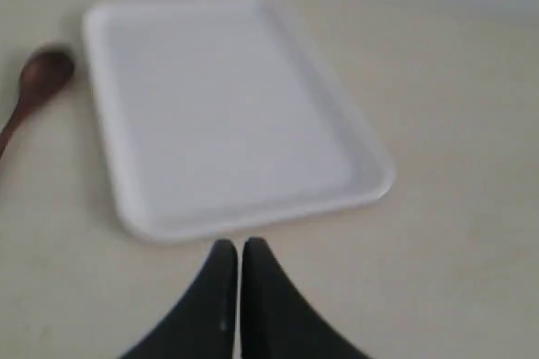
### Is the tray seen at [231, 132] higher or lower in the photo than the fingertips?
Higher.

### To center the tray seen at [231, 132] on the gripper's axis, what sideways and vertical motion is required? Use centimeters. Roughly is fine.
left: 1, down: 4

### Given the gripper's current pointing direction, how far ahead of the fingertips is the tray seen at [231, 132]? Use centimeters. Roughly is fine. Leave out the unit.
22

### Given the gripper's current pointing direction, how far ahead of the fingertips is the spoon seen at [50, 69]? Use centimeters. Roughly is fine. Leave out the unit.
25

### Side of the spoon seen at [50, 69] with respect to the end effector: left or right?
left

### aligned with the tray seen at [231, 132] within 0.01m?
No.

